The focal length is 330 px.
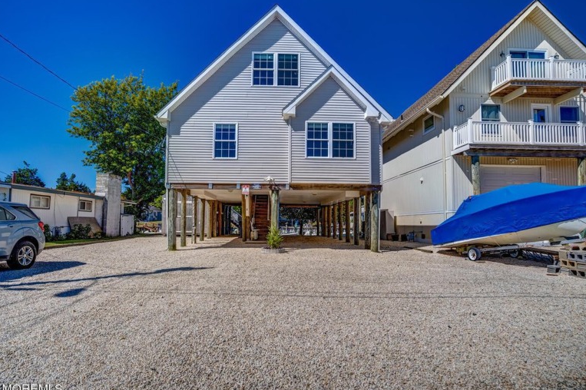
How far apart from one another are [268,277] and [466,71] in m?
14.5

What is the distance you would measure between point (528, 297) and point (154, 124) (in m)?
32.2

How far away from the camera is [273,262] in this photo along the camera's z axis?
10.0m

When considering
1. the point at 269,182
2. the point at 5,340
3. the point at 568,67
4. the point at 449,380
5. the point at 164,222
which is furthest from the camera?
the point at 164,222

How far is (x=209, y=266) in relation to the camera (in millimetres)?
9193

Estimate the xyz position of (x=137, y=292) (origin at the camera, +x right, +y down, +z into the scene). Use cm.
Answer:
(-295, 186, 626)

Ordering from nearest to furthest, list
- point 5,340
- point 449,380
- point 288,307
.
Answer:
point 449,380 → point 5,340 → point 288,307

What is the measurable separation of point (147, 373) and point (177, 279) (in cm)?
438

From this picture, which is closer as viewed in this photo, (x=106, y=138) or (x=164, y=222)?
(x=164, y=222)

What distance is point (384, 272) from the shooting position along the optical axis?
8769mm

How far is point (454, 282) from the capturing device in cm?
772

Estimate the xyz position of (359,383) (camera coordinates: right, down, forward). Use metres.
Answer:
(0.63, 1.81, 3.24)

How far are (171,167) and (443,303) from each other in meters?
11.2

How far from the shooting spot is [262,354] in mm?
3808

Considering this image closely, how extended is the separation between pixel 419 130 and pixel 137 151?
82.3 ft

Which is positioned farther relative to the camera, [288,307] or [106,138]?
[106,138]

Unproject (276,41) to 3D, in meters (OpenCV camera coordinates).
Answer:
(-0.73, -6.74, 14.65)

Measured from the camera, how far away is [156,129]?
104ft

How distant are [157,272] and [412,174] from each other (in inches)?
648

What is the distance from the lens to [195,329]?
4.48 meters

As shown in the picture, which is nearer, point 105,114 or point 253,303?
point 253,303

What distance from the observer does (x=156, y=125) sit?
3187 centimetres

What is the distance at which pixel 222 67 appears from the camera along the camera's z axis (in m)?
14.3
